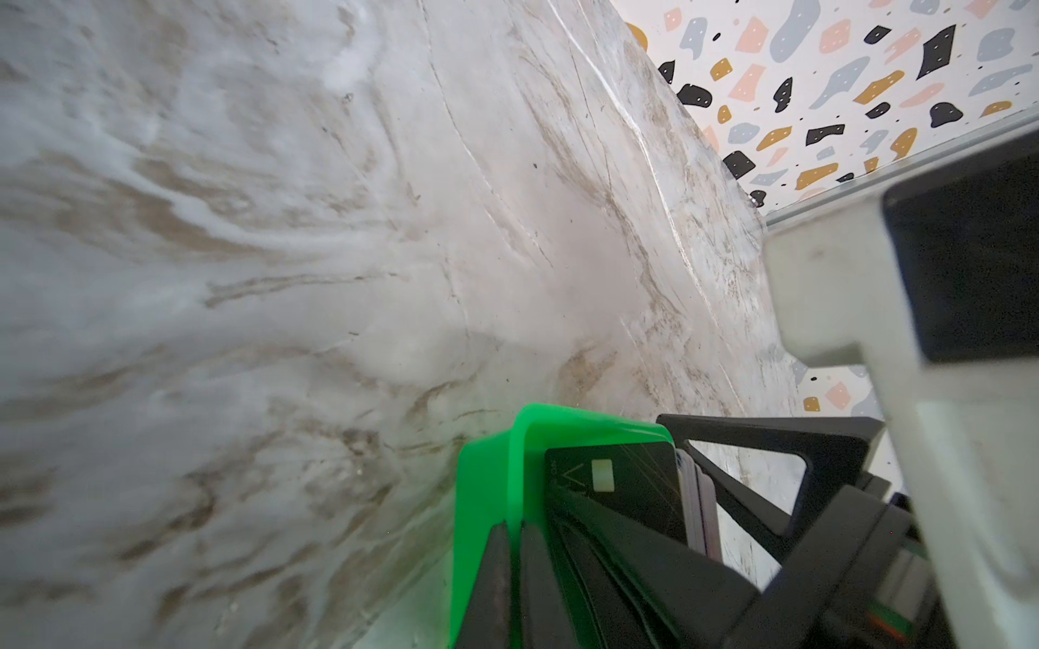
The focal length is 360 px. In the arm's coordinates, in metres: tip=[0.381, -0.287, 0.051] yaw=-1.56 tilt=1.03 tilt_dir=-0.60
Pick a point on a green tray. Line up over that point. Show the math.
Green tray: pixel (499, 490)
Going straight down, the gripper lands at: (449, 529)
Gap right in the picture ≈ -0.004 m
Gap up in the picture ≈ 0.012 m
Picture right, in the arm's axes = (cos(yaw), sin(yaw)) = (cos(-1.56), sin(-1.56)) = (0.011, -1.000)
Picture up, in the arm's axes = (-sin(yaw), cos(yaw)) = (1.000, 0.011)
Move = gap right * picture right + gap up * picture up = -0.004 * (0.011, -1.000) + 0.012 * (1.000, 0.011) = (0.012, 0.004) m
New position = tip + move = (0.381, -0.287) + (0.012, 0.004) = (0.393, -0.283) m
Distance to move = sqrt(0.012^2 + 0.004^2) = 0.013 m
Lined up already (within 0.02 m)? 0.013 < 0.02, so yes
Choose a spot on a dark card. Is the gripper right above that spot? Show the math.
Dark card: pixel (625, 476)
Going straight down, the gripper lands at: (449, 529)
Gap right in the picture ≈ 0.051 m
Gap up in the picture ≈ 0.014 m
Picture right, in the arm's axes = (cos(yaw), sin(yaw)) = (cos(-1.56), sin(-1.56)) = (0.011, -1.000)
Picture up, in the arm's axes = (-sin(yaw), cos(yaw)) = (1.000, 0.011)
Move = gap right * picture right + gap up * picture up = 0.051 * (0.011, -1.000) + 0.014 * (1.000, 0.011) = (0.015, -0.051) m
New position = tip + move = (0.381, -0.287) + (0.015, -0.051) = (0.396, -0.338) m
Distance to move = sqrt(0.015^2 + (-0.051)^2) = 0.053 m
Lined up (within 0.02 m)? 0.053 >= 0.02, so no
